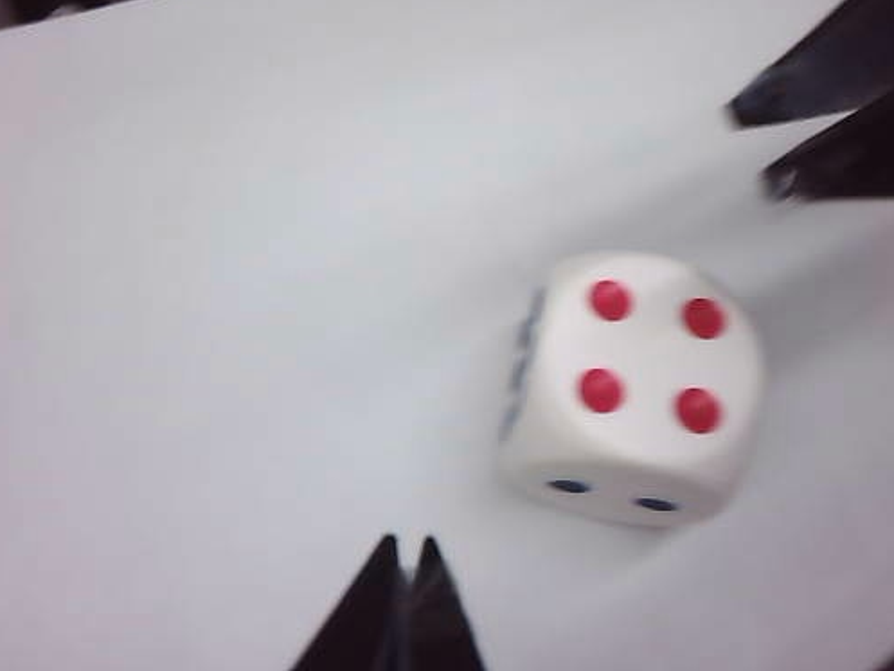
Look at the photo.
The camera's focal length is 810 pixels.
Estimate the left/right move needed to align the gripper with the dice. Round it.
Answer:
2 inches right, more or less.
Moving forward 3 inches along where it's aimed, does the hand stay short of the dice? True or false?
Answer:
True.
